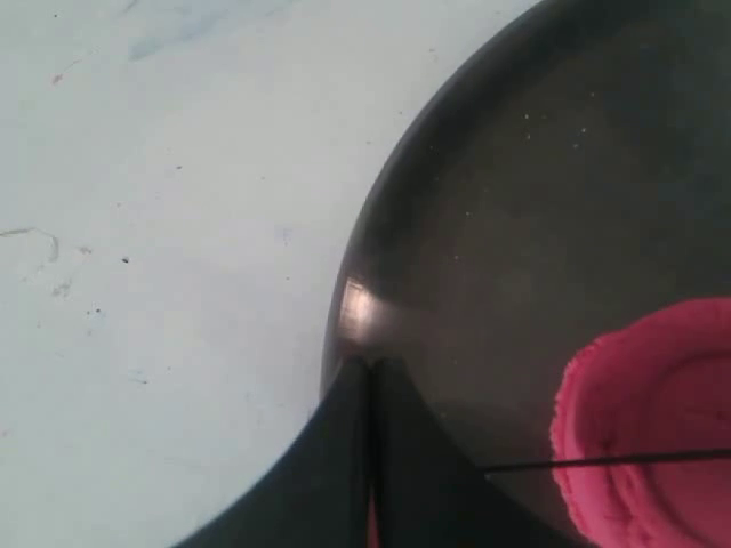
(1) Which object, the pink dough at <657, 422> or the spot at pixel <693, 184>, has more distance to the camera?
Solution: spot at pixel <693, 184>
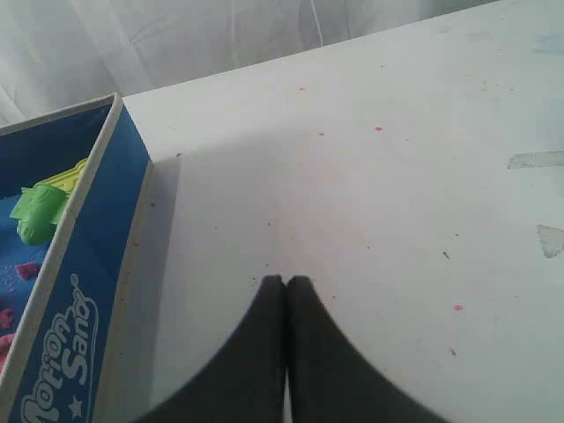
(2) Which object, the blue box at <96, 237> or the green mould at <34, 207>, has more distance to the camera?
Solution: green mould
